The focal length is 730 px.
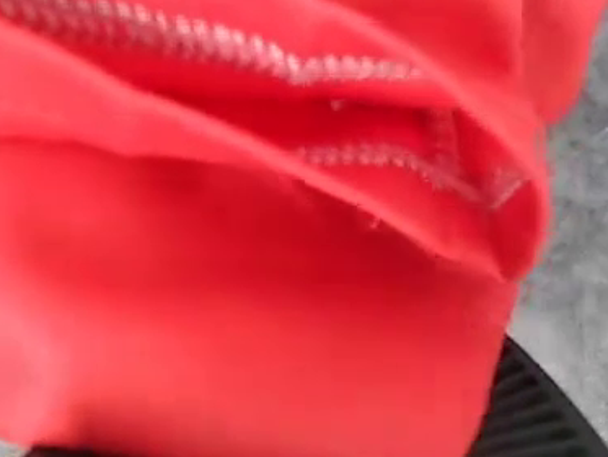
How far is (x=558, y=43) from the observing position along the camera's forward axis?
5.23 inches

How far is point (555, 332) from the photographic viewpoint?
157 mm

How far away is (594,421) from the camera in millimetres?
162

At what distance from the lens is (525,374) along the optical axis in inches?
4.27

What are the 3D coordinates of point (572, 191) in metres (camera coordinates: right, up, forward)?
(0.055, 0.008, 0.149)

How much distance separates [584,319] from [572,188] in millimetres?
29

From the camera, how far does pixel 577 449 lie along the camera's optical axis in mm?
93

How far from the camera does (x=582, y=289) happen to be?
15.4 centimetres

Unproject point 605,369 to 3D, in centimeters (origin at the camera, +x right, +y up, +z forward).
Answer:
(6.5, -3.0, 15.9)

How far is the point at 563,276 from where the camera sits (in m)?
0.154

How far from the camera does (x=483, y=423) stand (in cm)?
10.0

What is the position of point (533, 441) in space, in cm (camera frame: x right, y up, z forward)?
(3.0, -2.8, 9.6)

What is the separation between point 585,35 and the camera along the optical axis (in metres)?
0.135
